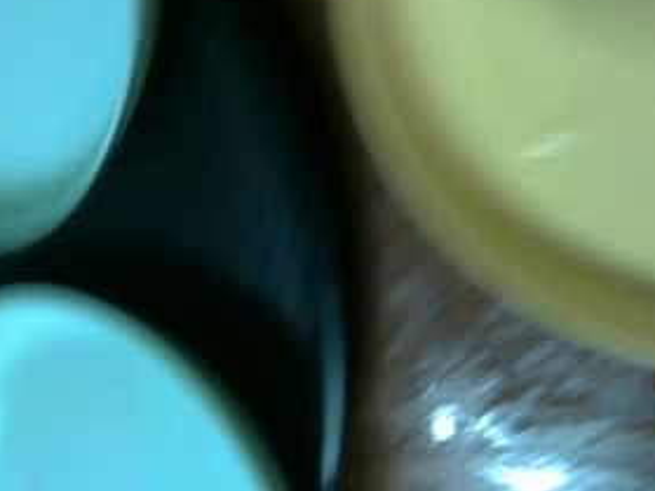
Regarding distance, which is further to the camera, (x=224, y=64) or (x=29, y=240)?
(x=29, y=240)

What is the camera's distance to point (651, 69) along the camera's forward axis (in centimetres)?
17.3

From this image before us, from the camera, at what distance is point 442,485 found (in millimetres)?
220

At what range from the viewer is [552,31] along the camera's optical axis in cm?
17.9

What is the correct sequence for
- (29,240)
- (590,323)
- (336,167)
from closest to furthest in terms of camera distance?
(590,323) → (336,167) → (29,240)

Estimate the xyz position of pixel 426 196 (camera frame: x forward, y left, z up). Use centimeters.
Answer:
(19.6, -2.5, 1.2)

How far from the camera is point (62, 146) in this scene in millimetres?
238

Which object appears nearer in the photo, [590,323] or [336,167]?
[590,323]

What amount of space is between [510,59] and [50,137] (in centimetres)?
14.0

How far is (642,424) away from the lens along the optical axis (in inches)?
7.59

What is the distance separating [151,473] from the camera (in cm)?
25.5

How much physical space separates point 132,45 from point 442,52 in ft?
0.287

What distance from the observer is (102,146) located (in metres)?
0.230

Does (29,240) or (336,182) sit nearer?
(336,182)

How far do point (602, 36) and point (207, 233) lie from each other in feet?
0.393

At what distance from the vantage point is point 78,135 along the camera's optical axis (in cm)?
23.4

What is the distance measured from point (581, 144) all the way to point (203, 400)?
0.135 metres

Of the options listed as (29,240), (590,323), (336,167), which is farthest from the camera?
(29,240)

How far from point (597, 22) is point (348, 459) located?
0.140 meters

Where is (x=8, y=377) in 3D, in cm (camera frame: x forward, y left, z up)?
(27.2, 11.4, -4.7)

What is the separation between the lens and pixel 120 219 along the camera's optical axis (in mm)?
241

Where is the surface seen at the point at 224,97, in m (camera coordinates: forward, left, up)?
(0.215, 0.028, 0.040)

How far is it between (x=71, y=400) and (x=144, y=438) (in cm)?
3.1
